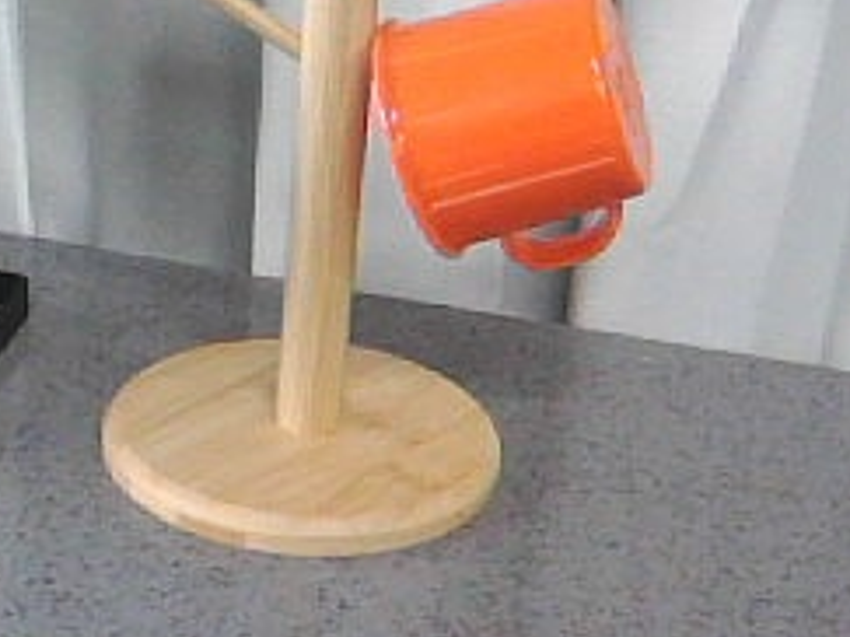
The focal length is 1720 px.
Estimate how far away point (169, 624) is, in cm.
49.9
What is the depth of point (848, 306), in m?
0.71
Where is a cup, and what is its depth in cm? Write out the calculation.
Pixel: (512, 103)
Endpoints: (394, 161), (640, 109)
Size in the image = sqrt((640 - 394)^2 + (161 - 109)^2) = 251 px
True size ≈ 7.6 cm
Depth = focal length * true size / size in the image = 1720 * 7.6 / 251 = 52.1 cm
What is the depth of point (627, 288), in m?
0.71
